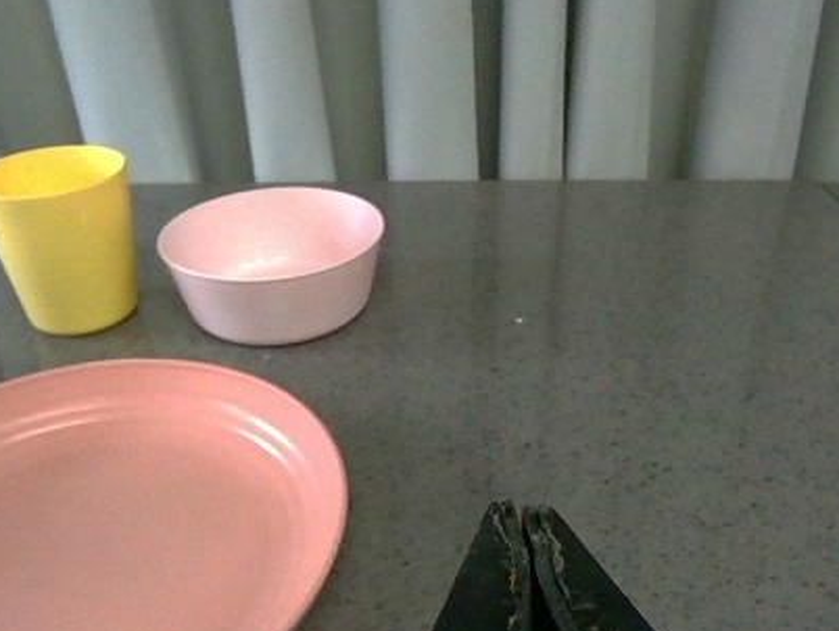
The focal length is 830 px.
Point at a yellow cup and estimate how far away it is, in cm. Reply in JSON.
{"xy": [53, 205], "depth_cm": 39.8}
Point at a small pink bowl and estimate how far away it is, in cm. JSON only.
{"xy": [303, 237], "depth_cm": 51.3}
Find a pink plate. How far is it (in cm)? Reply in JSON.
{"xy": [38, 577], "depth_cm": 29.6}
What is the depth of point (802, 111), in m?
0.637
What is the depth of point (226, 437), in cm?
35.4
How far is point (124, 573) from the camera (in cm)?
29.6
